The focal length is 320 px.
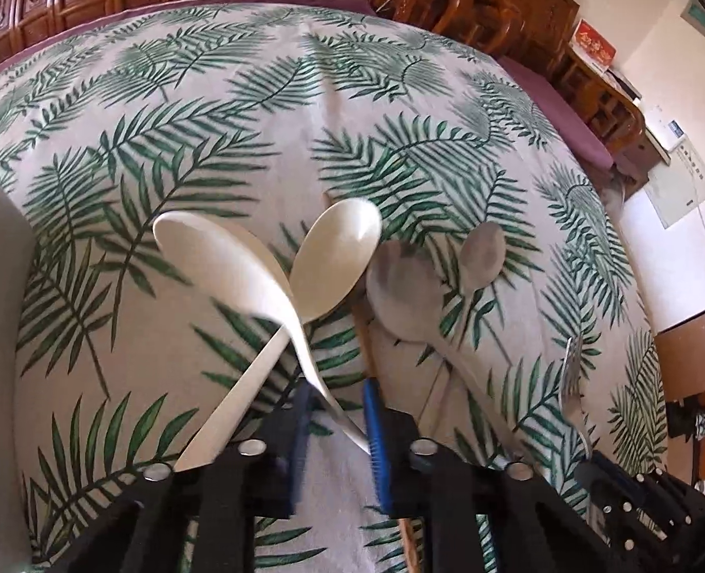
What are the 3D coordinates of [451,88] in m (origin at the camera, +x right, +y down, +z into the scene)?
(0.113, -0.226, 0.295)

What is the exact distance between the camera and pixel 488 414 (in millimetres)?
143

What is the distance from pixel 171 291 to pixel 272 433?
88 millimetres

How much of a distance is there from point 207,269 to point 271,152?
9.1cm

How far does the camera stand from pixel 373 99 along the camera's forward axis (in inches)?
9.20

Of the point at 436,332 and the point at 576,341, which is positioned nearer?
the point at 436,332

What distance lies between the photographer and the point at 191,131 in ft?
0.563

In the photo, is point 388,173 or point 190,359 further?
point 388,173

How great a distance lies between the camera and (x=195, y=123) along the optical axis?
6.91 inches

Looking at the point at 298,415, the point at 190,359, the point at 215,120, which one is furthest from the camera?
the point at 215,120

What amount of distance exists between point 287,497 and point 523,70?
1.305 m

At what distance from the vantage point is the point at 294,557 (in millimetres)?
93

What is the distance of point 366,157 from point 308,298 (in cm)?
11.2

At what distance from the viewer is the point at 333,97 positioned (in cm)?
22.1

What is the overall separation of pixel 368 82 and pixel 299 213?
0.177m

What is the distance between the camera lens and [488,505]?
0.062 metres

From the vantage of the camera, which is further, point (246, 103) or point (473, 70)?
point (473, 70)

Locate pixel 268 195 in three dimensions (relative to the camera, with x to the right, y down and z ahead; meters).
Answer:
(-0.045, -0.050, 0.163)

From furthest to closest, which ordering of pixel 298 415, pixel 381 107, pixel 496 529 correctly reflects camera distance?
pixel 381 107 → pixel 298 415 → pixel 496 529

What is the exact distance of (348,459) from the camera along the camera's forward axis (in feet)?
0.390

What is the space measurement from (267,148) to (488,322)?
16.7 centimetres

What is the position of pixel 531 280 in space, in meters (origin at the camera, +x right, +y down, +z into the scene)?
(0.124, -0.006, 0.194)

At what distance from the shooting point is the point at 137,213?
0.454 ft
